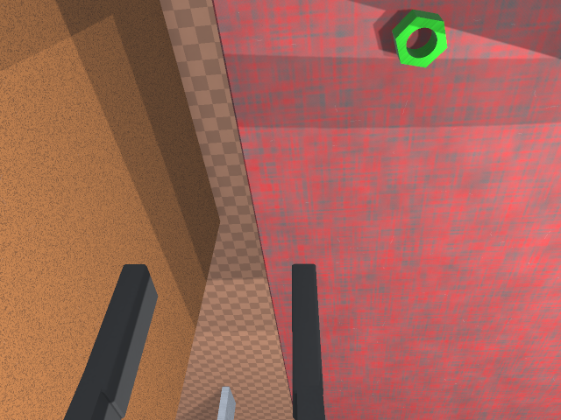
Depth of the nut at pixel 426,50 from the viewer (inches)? Approximately 14.2 in.
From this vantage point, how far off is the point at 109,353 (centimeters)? I'd say 10.6 cm.
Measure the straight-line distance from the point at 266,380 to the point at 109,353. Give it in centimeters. Just about 266.9 cm.
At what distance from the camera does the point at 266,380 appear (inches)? The point at 266,380 sits about 101.4 in away.
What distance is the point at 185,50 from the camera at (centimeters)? That's 124.1 cm.
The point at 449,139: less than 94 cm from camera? yes
